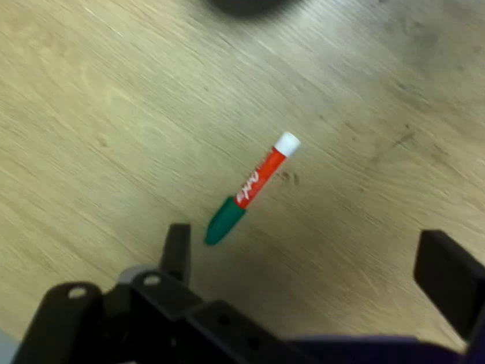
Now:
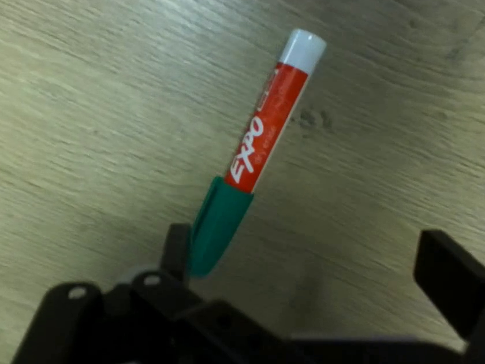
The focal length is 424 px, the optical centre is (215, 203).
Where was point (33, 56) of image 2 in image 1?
[149, 115]
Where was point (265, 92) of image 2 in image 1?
[263, 160]
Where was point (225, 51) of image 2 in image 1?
[249, 132]
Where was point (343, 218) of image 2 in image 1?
[296, 233]
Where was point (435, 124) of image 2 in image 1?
[357, 194]
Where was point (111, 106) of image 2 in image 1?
[183, 147]
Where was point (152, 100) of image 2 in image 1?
[205, 149]
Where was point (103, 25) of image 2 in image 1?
[188, 106]
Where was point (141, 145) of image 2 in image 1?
[194, 171]
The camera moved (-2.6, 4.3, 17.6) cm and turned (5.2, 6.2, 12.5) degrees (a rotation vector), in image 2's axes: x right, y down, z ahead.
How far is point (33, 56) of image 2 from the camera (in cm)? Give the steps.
Match in image 1: (149, 115)
Lens distortion: small
With the camera's turn undone = (149, 115) rotated by (-5.2, -6.2, -12.5) degrees = (89, 174)
Parallax in y = 174 - 56 = 118 px
Pixels from centre = 174 - 203 = -29 px
Depth = (focal length * move down - pixels from centre * move ahead) / parallax = (424 * 4.3 - (-29) * 17.6) / 118 = (1823.2 - (-510.4)) / 118 = 2333.6 / 118 = 19.8 cm
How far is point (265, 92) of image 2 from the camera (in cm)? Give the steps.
Match in image 1: (263, 160)
Lens distortion: small
With the camera's turn undone = (263, 160) rotated by (-5.2, -6.2, -12.5) degrees = (211, 194)
Parallax in y = 194 - 92 = 102 px
Pixels from centre = 194 - 203 = -9 px
Depth = (focal length * move down - pixels from centre * move ahead) / parallax = (424 * 4.3 - (-9) * 17.6) / 102 = (1823.2 - (-158.4)) / 102 = 1981.6 / 102 = 19.4 cm
